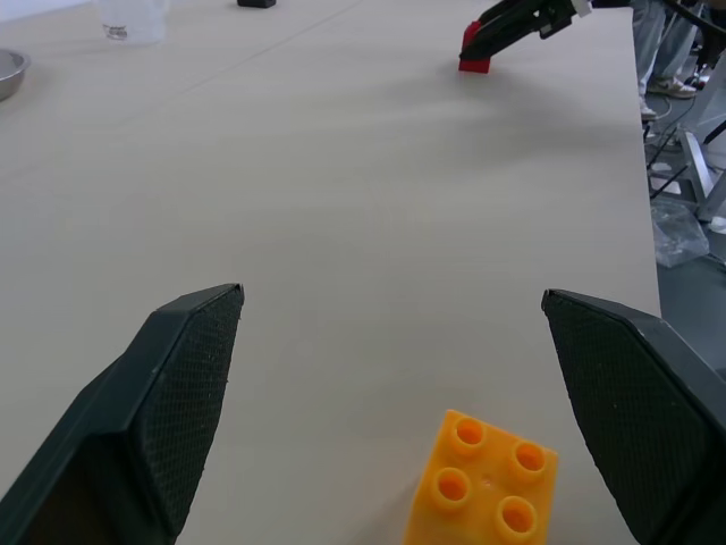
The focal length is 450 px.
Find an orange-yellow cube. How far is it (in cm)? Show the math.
Location: (488, 494)
Edge pixels: (422, 476), (553, 496)
Apparent span = √((553 − 422)² + (496 − 476)²) = 133 px
Physical span ≈ 3.7 cm
Distance = focal length × physical span ÷ apparent span = 450 × 3.7 ÷ 133 = 12.5 cm
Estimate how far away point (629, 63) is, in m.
0.489
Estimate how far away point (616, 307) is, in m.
0.083
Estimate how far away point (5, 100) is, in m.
0.407
